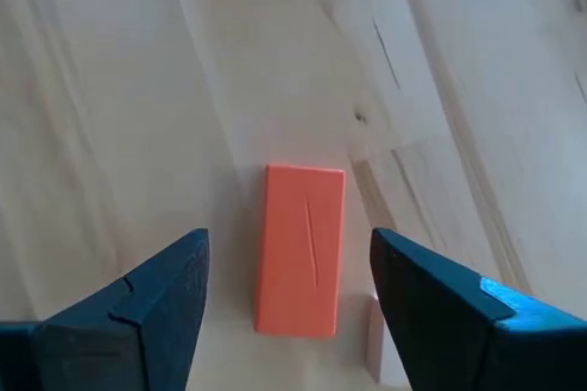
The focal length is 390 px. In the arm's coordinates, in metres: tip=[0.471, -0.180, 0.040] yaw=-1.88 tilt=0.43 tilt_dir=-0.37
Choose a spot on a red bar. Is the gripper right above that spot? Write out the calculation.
Red bar: pixel (303, 248)
Where the gripper would land: (286, 235)
Error right in the image ~ 0.006 m
Error up in the image ~ -0.005 m
Image right, in the arm's axes = (cos(yaw), sin(yaw)) = (cos(-1.88), sin(-1.88)) = (-0.304, -0.953)
Image up, in the arm's axes = (-sin(yaw), cos(yaw)) = (0.953, -0.304)
Move = error right * image right + error up * image up = 0.006 * (-0.304, -0.953) + (-0.005) * (0.953, -0.304) = (-0.007, -0.004) m
New position = tip + move = (0.471, -0.180) + (-0.007, -0.004) = (0.464, -0.184) m
Distance to move = sqrt((-0.007)**2 + (-0.004)**2) = 0.008 m
Lined up (within 0.02 m)? 0.008 < 0.02, so yes
